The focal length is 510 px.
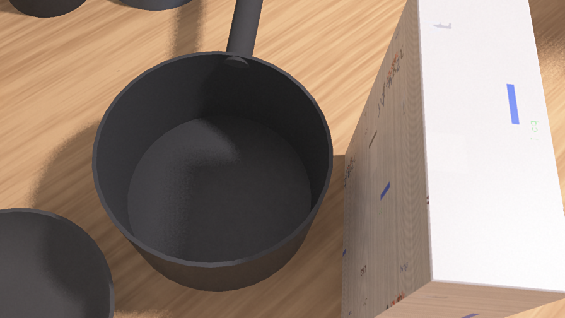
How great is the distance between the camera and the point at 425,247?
219 millimetres

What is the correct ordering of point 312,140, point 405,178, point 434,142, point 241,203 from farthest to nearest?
point 241,203 → point 312,140 → point 405,178 → point 434,142

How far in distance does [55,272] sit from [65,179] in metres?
0.083

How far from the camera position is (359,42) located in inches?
20.99

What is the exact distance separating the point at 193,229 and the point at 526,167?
0.279 meters

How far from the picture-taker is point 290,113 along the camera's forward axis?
432 millimetres

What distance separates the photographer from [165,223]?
43.4cm

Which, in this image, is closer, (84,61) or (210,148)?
(210,148)

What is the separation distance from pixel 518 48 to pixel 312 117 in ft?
0.559

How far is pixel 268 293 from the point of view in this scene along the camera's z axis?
16.48 inches

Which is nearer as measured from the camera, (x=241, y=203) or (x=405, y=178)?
(x=405, y=178)

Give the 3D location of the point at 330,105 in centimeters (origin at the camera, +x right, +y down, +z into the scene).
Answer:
(4.6, -5.2, 49.8)

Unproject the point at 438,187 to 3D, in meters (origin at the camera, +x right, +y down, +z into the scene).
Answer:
(0.068, 0.012, 0.225)

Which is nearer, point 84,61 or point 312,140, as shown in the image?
point 312,140

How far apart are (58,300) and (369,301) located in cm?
24.6

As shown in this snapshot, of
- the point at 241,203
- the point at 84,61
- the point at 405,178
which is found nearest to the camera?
the point at 405,178

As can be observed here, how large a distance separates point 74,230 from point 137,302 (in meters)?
0.076

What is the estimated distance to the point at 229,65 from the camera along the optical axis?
0.412 meters

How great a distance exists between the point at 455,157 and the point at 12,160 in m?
0.386

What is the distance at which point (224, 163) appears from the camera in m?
0.461

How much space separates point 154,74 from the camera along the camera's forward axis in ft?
1.296

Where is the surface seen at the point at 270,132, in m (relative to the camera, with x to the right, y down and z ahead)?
(-0.011, -0.025, 0.477)

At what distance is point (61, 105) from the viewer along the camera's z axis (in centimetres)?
48.0
